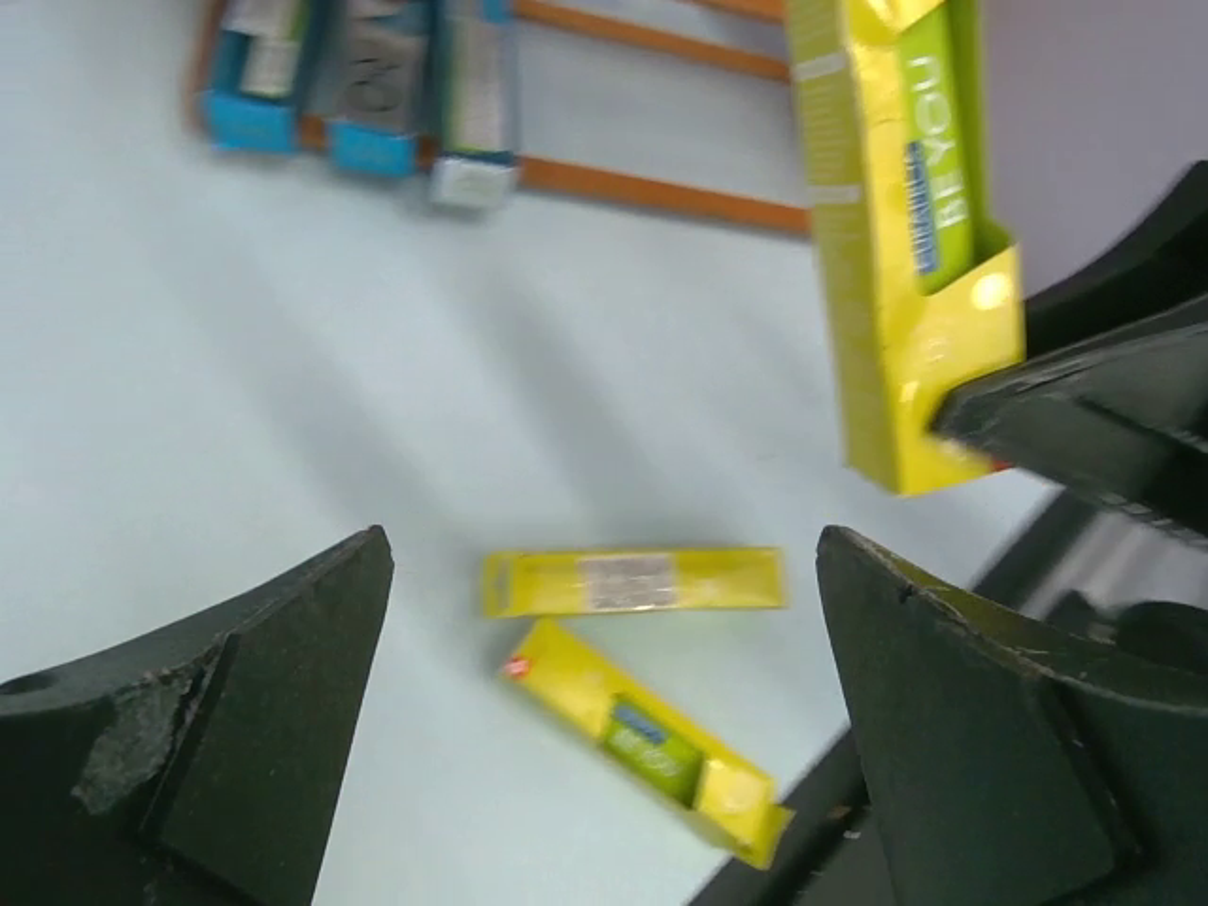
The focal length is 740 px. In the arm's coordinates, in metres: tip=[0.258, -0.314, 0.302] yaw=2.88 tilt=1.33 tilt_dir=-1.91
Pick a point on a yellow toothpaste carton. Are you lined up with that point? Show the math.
Yellow toothpaste carton: at (706, 782)
Where the gripper would land, going straight down: (451, 707)
Offset right in the image ≈ 0.135 m
Offset up in the image ≈ -0.037 m
Image right, in the arm's axes = (cos(yaw), sin(yaw)) = (cos(2.88), sin(2.88)) = (-0.966, 0.259)
Image up, in the arm's axes = (-sin(yaw), cos(yaw)) = (-0.259, -0.966)
Move = offset right × image right + offset up × image up = 0.135 × (-0.966, 0.259) + (-0.037) × (-0.259, -0.966) = (-0.121, 0.071) m
New position = tip + move = (0.258, -0.314) + (-0.121, 0.071) = (0.137, -0.243) m
Distance to move = √((-0.121)² + 0.071²) = 0.140 m
Lined up (within 0.02 m)? 0.140 ≥ 0.02, so no
